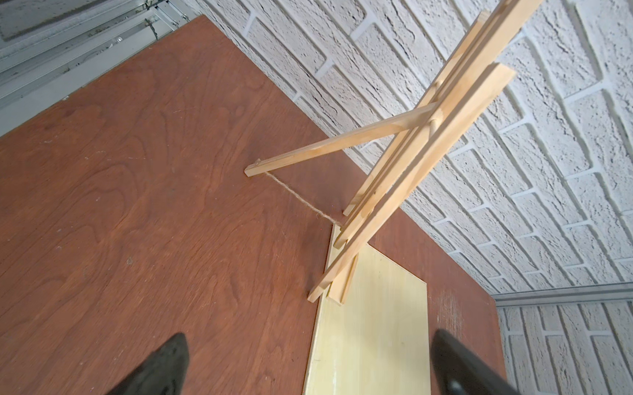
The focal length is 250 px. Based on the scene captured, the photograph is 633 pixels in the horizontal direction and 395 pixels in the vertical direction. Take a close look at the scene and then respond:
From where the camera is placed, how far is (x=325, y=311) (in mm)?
395

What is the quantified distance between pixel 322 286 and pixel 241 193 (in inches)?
6.89

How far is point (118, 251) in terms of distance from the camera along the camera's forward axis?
25.8cm

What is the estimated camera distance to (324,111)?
52.4 cm

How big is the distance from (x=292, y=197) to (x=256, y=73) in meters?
0.240

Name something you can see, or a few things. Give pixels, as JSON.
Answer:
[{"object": "thin brown string", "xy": [300, 198]}]

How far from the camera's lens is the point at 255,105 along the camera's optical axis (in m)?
0.445

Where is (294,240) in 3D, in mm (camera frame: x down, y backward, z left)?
(66, -404, 36)

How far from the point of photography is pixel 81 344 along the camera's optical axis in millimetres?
221

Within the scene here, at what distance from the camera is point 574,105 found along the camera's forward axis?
41.0 cm

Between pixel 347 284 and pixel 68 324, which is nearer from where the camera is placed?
pixel 68 324

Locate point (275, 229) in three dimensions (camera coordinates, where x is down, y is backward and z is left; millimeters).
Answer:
(48, -387, 64)

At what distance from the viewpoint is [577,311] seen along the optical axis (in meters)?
0.693

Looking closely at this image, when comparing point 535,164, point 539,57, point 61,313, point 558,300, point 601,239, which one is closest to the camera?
point 61,313

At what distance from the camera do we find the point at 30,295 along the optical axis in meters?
0.211

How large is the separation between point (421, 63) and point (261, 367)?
19.37 inches

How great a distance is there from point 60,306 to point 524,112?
2.216 ft

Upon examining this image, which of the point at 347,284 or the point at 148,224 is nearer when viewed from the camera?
the point at 148,224
